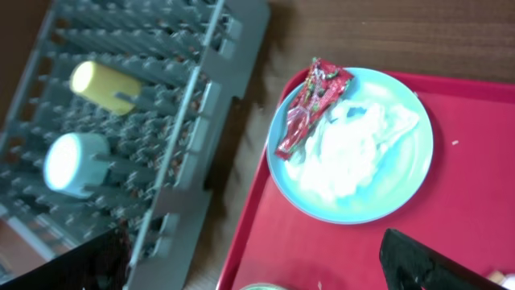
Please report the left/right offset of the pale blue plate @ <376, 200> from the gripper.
13.3 centimeters right
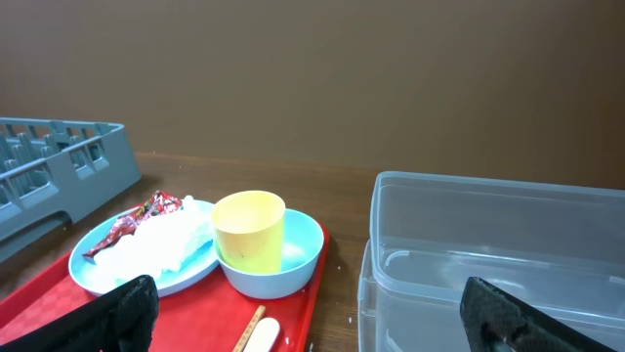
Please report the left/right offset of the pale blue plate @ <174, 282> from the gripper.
15.1 centimeters left
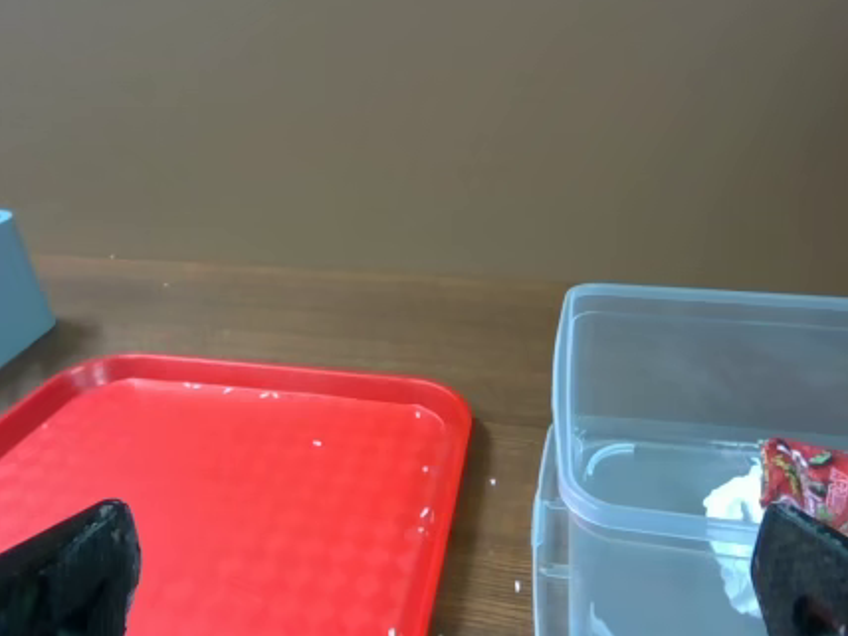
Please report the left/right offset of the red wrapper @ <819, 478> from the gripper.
19.5 centimeters right
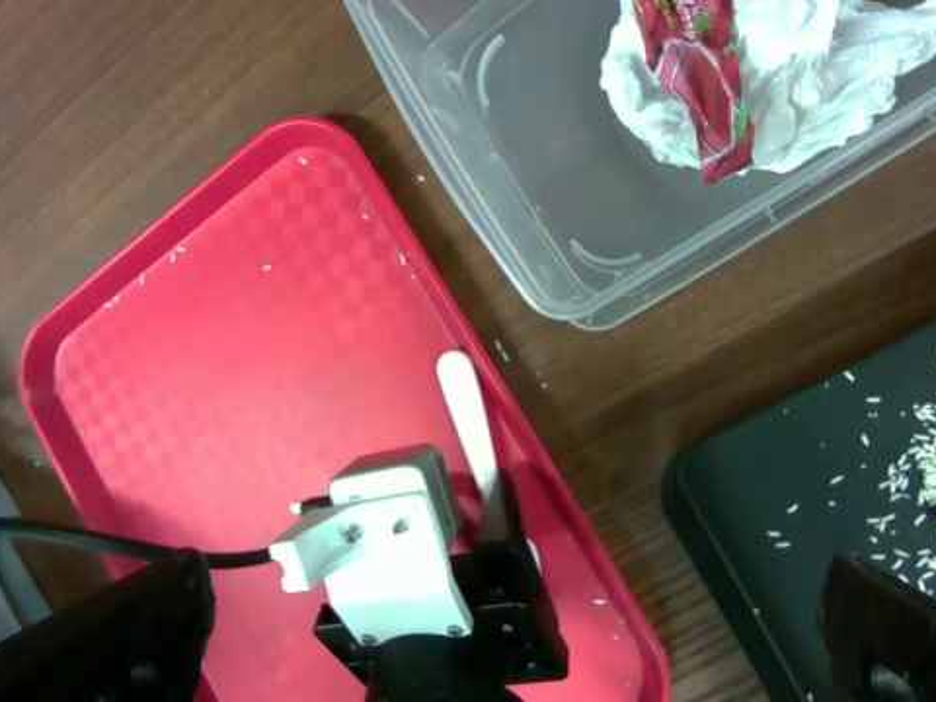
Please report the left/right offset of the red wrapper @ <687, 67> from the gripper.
7.9 centimeters right
